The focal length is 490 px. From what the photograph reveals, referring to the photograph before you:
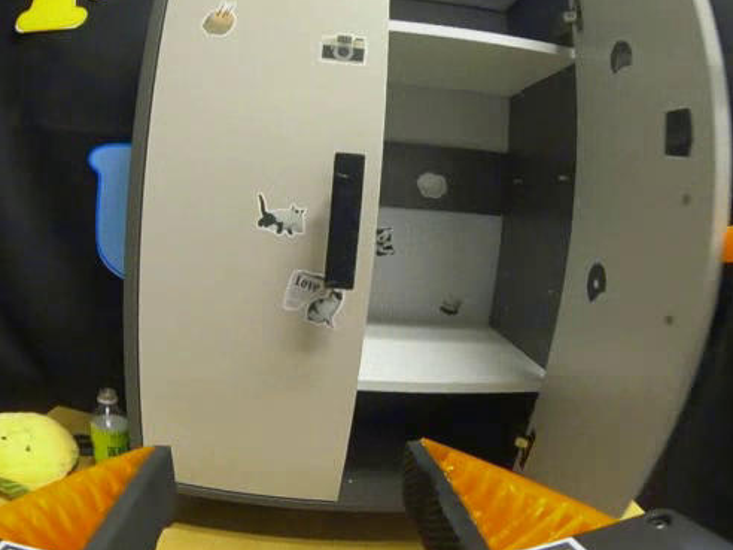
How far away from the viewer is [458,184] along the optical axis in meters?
0.79

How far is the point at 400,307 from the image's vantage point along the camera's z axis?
82.9cm

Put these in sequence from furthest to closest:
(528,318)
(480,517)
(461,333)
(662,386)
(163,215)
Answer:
(461,333)
(528,318)
(163,215)
(662,386)
(480,517)

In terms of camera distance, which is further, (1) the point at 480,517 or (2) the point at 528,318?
(2) the point at 528,318

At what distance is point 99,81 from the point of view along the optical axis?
2.489 feet

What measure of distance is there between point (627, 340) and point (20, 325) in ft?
3.58

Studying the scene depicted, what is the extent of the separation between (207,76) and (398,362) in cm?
46.1

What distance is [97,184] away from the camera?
0.81m

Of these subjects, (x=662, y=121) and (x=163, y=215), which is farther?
(x=163, y=215)

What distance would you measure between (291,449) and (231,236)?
30.5cm

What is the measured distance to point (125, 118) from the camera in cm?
78.6

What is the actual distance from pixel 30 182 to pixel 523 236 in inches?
37.00

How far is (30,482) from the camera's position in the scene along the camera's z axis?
59.9 cm

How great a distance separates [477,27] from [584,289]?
553mm

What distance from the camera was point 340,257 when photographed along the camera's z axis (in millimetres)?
460

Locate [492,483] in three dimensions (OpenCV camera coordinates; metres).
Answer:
(0.038, 0.068, 0.123)

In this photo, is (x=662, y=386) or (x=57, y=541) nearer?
(x=57, y=541)

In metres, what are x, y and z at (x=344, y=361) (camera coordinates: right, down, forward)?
(-0.022, 0.110, 0.524)

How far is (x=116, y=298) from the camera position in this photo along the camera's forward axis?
2.833ft

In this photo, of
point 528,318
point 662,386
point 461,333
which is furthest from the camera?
point 461,333

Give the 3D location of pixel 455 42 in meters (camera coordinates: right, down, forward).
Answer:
(0.117, -0.307, 0.500)

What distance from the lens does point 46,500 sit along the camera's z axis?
9.3 cm

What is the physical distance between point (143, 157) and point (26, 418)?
0.61m
